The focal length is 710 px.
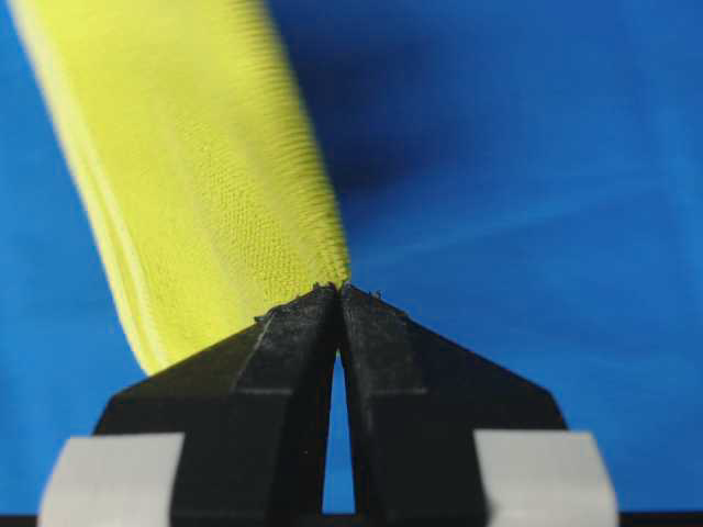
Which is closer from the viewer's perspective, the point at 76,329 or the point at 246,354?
the point at 246,354

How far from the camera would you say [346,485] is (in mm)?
282

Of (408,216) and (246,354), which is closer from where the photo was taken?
(246,354)

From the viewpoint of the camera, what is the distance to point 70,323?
28.2cm

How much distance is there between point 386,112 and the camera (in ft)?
0.956

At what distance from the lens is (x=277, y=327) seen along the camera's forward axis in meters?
0.117

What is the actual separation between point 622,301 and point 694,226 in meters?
0.042

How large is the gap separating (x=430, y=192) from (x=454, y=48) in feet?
0.198

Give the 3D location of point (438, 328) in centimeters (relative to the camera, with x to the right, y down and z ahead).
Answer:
(3.7, 2.2, 29.0)

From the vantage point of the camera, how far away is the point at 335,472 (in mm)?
283

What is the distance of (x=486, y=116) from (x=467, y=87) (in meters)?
0.014

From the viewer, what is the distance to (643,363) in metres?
0.287

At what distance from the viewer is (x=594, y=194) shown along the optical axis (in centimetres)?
29.0

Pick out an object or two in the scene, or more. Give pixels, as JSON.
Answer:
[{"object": "towel", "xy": [199, 177]}]

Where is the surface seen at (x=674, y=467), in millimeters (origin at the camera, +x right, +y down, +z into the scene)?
(131, 77, 285)

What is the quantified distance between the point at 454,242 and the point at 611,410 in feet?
0.303

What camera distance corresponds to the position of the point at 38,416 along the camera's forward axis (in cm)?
28.3
